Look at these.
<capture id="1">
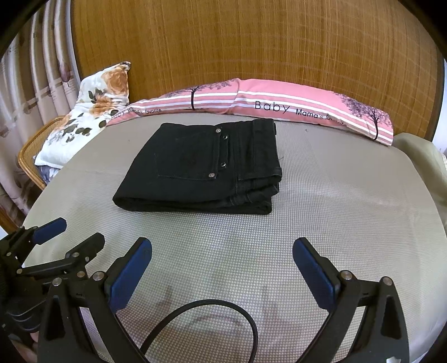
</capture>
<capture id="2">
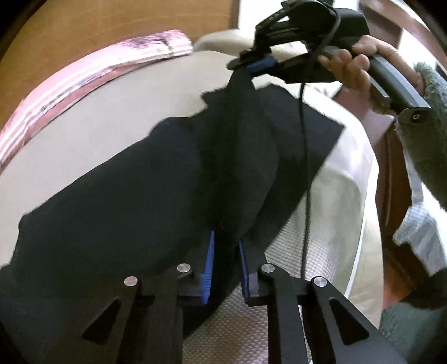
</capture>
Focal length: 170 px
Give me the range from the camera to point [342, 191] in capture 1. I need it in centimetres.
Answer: Point [342, 191] in capture 1 is at a depth of 25.3 cm.
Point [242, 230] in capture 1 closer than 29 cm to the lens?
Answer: yes
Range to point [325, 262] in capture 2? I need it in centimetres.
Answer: The estimated depth of point [325, 262] in capture 2 from the camera is 13.7 cm.
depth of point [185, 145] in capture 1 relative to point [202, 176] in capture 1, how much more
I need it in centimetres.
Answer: Point [185, 145] in capture 1 is farther from the camera than point [202, 176] in capture 1 by 5.8 cm.
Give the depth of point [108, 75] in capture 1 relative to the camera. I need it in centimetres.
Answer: The distance from the camera to point [108, 75] in capture 1 is 54.2 cm.
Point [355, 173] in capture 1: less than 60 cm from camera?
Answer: yes
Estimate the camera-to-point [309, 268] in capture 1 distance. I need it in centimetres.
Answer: From the lens, point [309, 268] in capture 1 is about 8.3 cm away.
